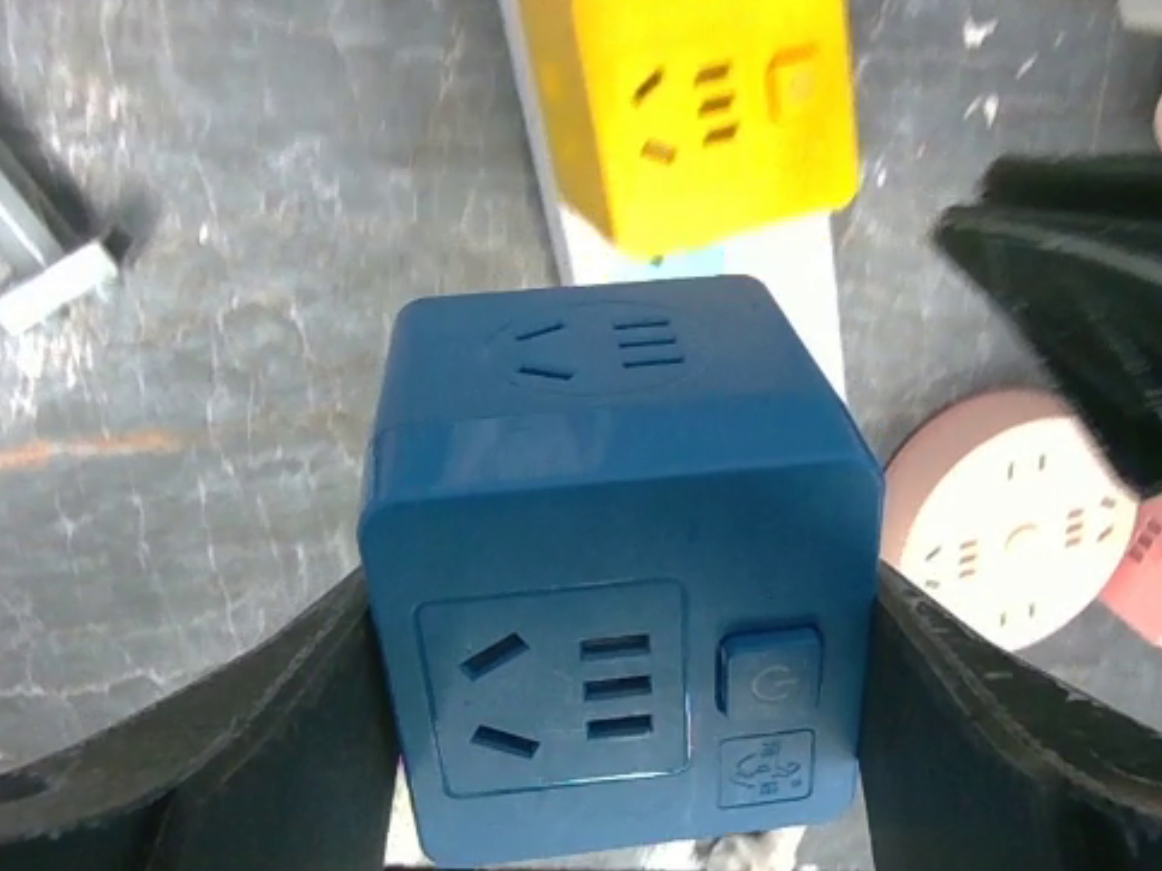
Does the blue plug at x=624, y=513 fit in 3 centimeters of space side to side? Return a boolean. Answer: false
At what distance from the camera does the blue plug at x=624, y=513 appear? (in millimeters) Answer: Roughly 111 millimeters.
